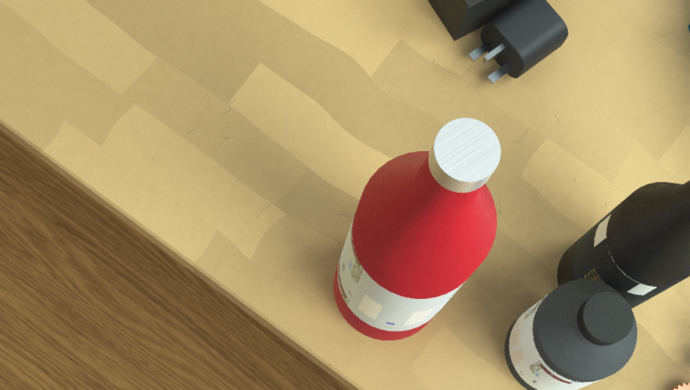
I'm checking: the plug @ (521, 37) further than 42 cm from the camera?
yes
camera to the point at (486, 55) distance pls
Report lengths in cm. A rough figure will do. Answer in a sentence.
Relative to the camera, the point at (486, 55) sits at a depth of 81 cm.
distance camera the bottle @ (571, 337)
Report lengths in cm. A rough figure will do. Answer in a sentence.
The bottle @ (571, 337) sits 67 cm from the camera.
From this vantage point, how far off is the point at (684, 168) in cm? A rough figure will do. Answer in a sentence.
From where the picture was taken, the point at (684, 168) is about 83 cm away.
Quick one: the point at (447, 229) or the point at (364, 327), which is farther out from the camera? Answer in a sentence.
For the point at (364, 327) versus the point at (447, 229), the deeper object is the point at (364, 327).
